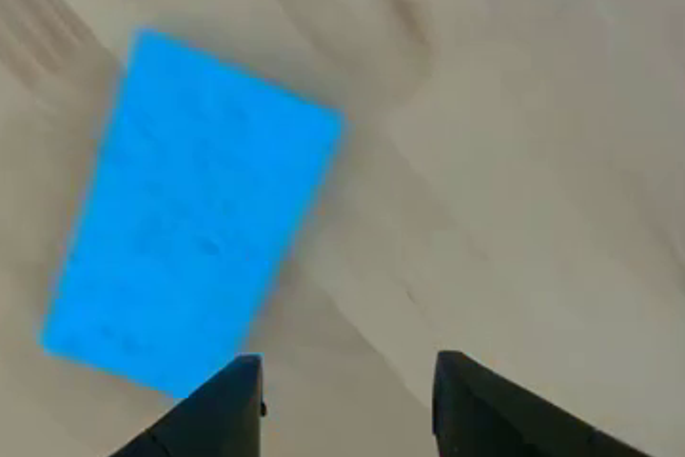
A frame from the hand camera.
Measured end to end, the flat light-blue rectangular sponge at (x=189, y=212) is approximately ten centimetres.
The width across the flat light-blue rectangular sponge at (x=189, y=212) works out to six centimetres.
